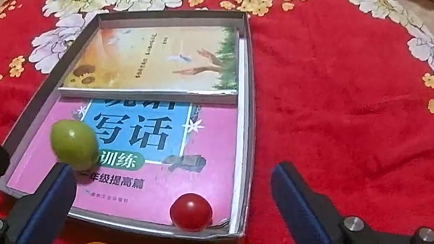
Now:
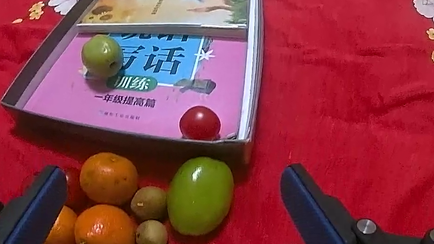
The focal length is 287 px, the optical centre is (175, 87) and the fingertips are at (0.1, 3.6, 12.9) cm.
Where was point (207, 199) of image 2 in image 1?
out of view
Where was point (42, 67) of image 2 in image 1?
[24, 137]
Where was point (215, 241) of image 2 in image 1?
out of view
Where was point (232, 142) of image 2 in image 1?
[225, 236]
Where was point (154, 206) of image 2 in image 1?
out of view
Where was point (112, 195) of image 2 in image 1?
out of view
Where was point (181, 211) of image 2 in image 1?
out of view
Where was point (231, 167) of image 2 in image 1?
out of view
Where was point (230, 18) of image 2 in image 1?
[218, 82]
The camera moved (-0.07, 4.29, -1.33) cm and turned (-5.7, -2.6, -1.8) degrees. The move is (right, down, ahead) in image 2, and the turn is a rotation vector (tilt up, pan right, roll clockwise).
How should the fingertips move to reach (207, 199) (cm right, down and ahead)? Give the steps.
Same point in image 1: out of view, so can't triangulate
Estimated depth ~ 16.8 cm
Right of the camera ~ 2.0 cm
Down from the camera ~ 7.0 cm
Offset = (right, down, depth) - fingertips = (2.0, 7.0, 16.8) - (0.1, 3.6, 12.9) = (1.9, 3.4, 3.9) cm
Between the fingers? no
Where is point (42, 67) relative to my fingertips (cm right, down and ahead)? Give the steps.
Same point in image 1: (24, 137)
Lens distortion: too large to triangulate
Estimated depth ~ 29.4 cm
Right of the camera ~ -14.9 cm
Down from the camera ~ -2.2 cm
Offset = (right, down, depth) - fingertips = (-14.9, -2.2, 29.4) - (0.1, 3.6, 12.9) = (-15.0, -5.8, 16.5) cm
Between the fingers? no
